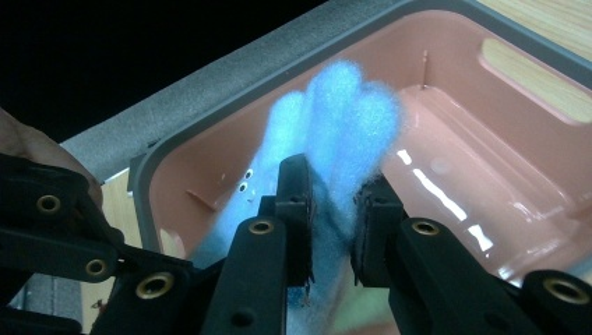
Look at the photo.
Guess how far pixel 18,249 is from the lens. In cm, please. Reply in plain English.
Estimated at 8 centimeters.
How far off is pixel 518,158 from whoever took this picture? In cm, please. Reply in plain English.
Around 23 centimeters.
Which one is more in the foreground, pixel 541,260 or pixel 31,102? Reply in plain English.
Pixel 541,260 is the nearer one.
